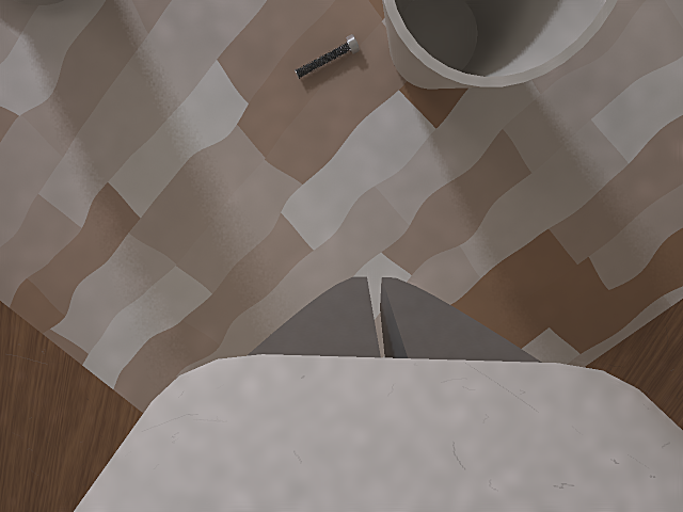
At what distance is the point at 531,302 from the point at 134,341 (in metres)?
0.277

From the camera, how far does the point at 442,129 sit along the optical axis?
0.772 ft

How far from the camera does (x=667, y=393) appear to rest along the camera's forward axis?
0.920 ft

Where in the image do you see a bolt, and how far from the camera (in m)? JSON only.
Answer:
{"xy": [329, 57], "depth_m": 0.221}

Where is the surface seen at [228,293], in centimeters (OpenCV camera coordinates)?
(-7.7, 2.6, 27.2)

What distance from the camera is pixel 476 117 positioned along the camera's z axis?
0.232 m

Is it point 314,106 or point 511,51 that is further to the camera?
point 314,106

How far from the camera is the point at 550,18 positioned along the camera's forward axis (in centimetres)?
14.6

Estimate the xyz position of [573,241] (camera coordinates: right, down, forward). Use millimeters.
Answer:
(146, -9, 251)

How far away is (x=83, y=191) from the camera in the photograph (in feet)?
0.841

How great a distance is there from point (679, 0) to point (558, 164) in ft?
0.322

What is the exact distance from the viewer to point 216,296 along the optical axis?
27.3 centimetres

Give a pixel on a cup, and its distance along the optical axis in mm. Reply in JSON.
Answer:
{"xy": [487, 38], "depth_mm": 203}

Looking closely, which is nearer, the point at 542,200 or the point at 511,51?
the point at 511,51

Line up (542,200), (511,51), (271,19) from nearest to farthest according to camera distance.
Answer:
(511,51)
(271,19)
(542,200)

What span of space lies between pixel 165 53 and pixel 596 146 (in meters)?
0.256

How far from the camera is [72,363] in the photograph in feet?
0.972

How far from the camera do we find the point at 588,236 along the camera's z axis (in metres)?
0.249

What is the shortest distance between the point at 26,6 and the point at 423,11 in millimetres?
223
